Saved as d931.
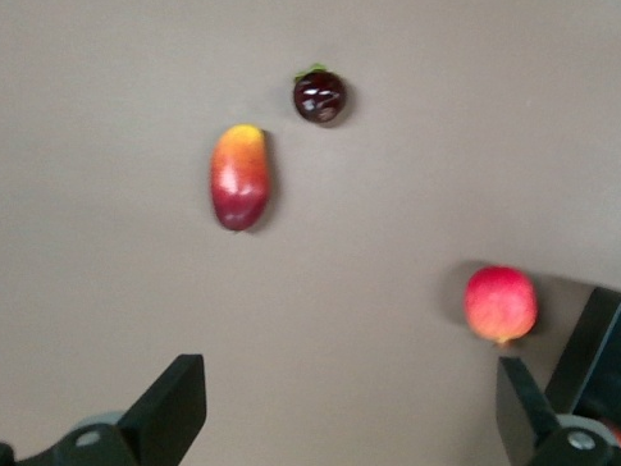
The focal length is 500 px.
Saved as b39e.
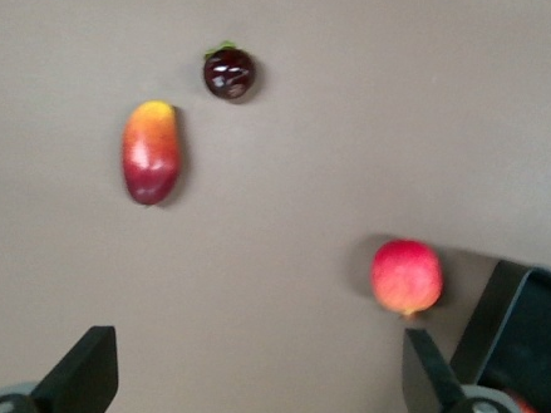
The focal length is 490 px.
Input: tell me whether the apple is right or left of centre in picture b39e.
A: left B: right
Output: B
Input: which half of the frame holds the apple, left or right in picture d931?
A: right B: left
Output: A
